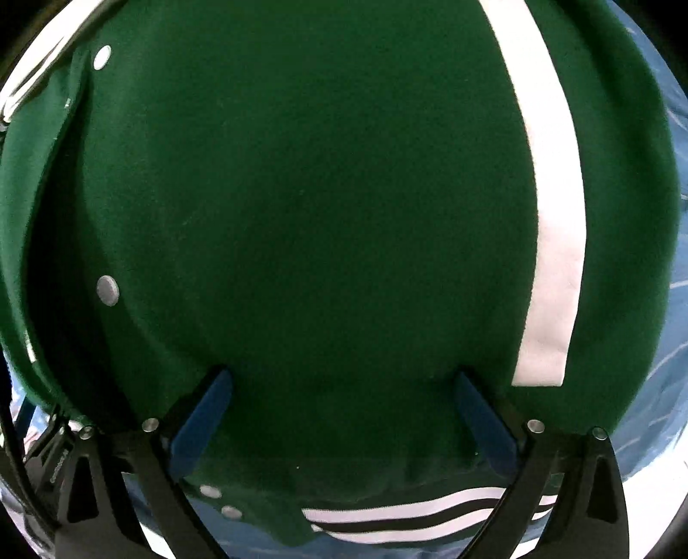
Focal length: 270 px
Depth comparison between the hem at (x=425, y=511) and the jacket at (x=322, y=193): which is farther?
The hem, I'd say.
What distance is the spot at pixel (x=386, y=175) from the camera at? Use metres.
That's 0.078 m.
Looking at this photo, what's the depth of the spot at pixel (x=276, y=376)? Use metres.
Somewhere near 0.097 m.
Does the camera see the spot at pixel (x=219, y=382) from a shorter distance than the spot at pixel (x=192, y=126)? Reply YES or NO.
NO
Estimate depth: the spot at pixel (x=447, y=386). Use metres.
I'd estimate 0.099 m.
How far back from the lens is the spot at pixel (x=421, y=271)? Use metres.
It's about 0.086 m away.
